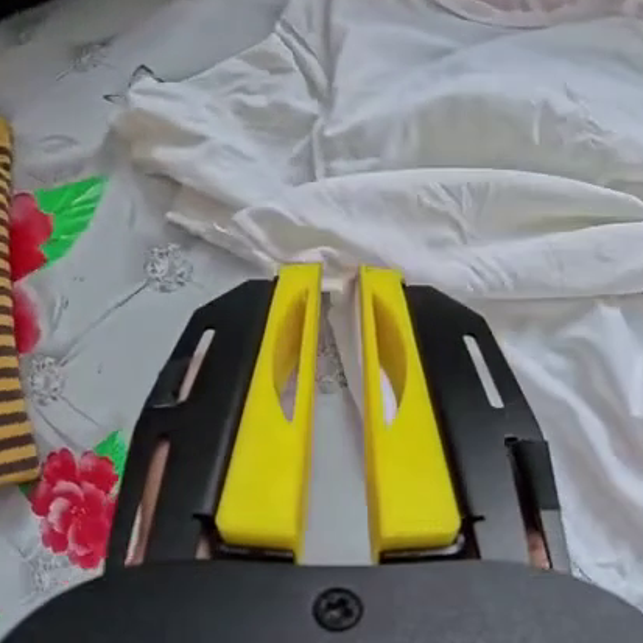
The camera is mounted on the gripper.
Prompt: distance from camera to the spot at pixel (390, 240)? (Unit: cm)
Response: 29.4

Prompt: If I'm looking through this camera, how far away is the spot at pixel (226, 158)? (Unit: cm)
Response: 31.5

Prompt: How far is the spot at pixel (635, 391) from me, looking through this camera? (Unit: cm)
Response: 26.5

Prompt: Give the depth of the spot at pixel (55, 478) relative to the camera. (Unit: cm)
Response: 28.3

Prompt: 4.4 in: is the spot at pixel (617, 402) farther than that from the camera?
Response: Yes.

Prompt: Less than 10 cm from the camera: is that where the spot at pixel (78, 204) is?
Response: No.

